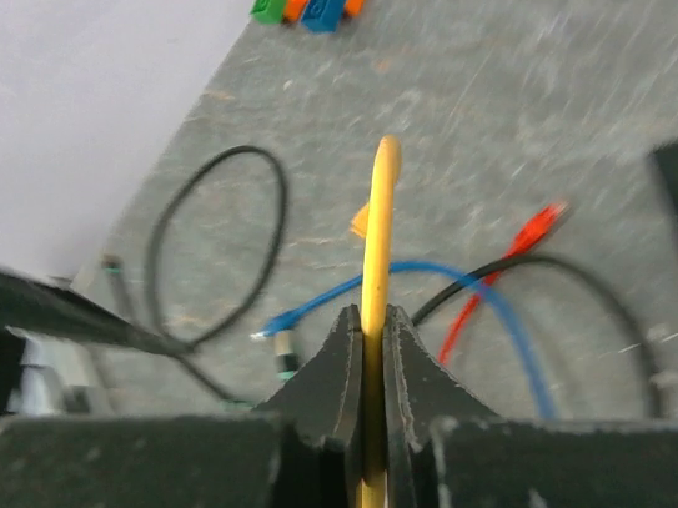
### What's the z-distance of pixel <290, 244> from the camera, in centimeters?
49 cm

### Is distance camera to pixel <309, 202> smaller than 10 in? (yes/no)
no

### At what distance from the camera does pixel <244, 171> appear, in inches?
23 in

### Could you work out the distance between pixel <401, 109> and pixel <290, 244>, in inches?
6 in

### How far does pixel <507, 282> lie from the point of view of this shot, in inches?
14 in

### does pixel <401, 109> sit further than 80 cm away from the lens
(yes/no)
no

